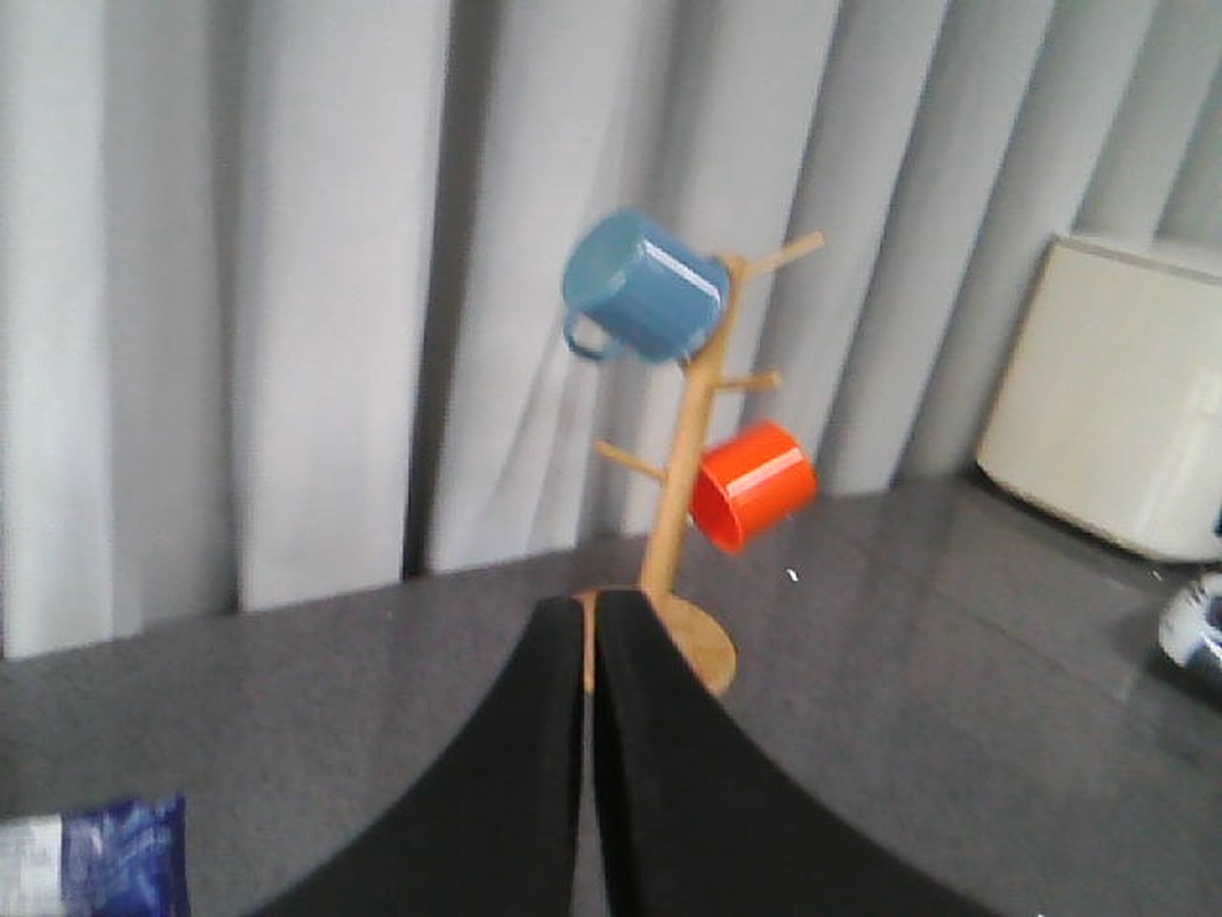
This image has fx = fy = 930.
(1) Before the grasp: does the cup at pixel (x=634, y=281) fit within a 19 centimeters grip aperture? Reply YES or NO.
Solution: YES
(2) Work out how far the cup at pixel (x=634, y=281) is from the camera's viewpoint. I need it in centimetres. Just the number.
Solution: 48.3
